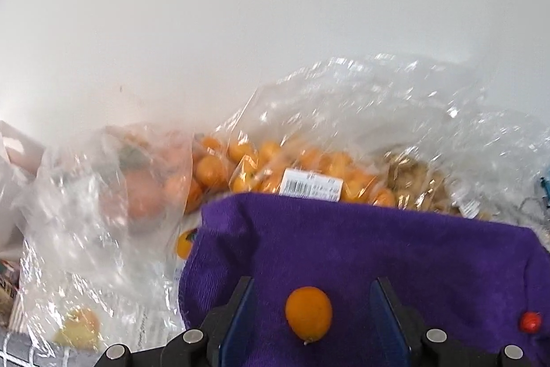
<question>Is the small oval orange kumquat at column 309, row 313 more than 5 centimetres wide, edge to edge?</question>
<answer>no</answer>
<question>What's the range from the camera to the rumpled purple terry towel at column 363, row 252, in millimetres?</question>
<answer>237 millimetres</answer>
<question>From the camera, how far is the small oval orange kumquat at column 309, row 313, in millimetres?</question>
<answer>166 millimetres</answer>
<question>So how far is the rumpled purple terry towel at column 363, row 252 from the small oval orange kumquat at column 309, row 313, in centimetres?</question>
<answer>8.9 centimetres</answer>
